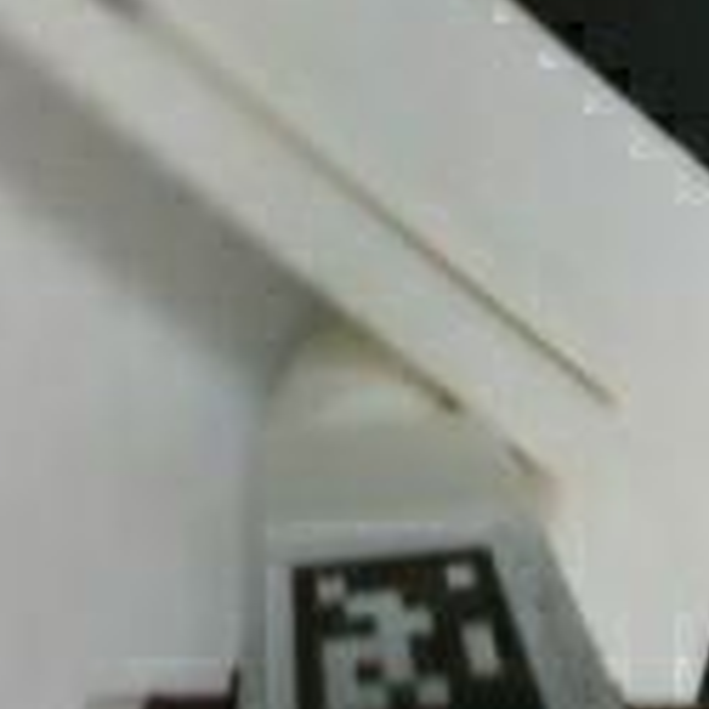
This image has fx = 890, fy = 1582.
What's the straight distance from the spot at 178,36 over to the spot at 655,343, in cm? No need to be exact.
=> 6 centimetres.
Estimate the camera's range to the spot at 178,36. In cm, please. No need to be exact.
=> 11 centimetres.
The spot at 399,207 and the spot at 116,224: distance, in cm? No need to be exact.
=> 5 centimetres.
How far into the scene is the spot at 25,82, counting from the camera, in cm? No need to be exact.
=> 13 centimetres.
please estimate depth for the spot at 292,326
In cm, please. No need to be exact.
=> 14 centimetres.
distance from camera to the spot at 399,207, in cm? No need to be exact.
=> 11 centimetres.
